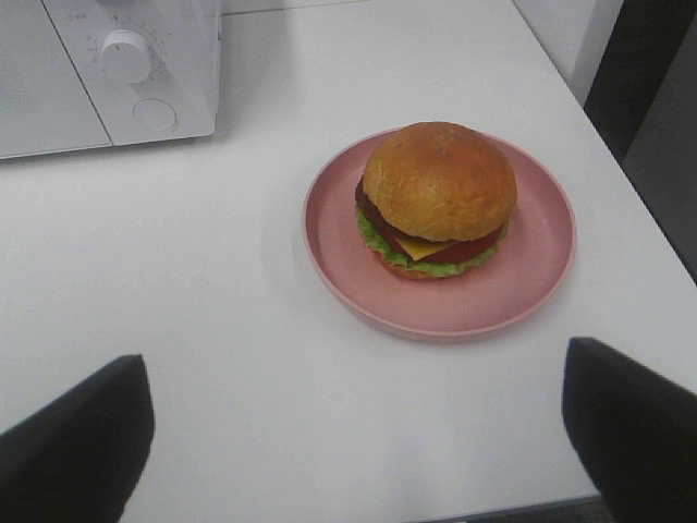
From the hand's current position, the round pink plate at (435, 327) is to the right.
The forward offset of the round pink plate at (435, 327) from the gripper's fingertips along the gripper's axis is 9 in.
